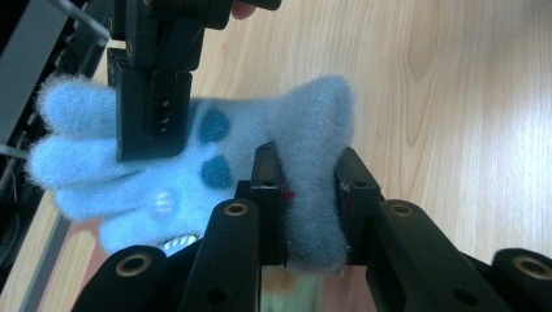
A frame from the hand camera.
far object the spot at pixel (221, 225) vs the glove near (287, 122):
the glove near (287, 122)
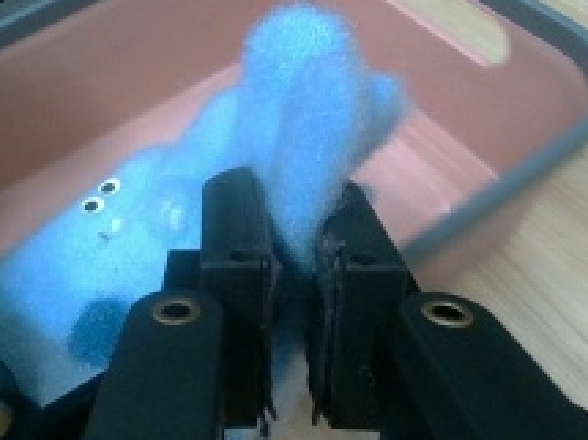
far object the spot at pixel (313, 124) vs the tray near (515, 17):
the tray near (515, 17)
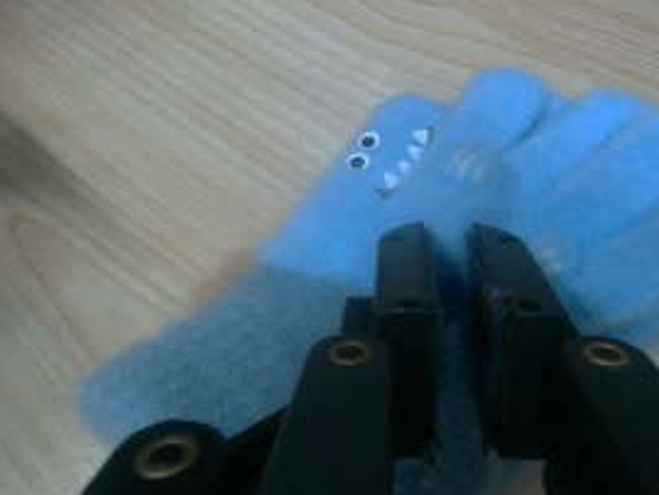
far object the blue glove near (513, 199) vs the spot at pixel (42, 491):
the spot at pixel (42, 491)
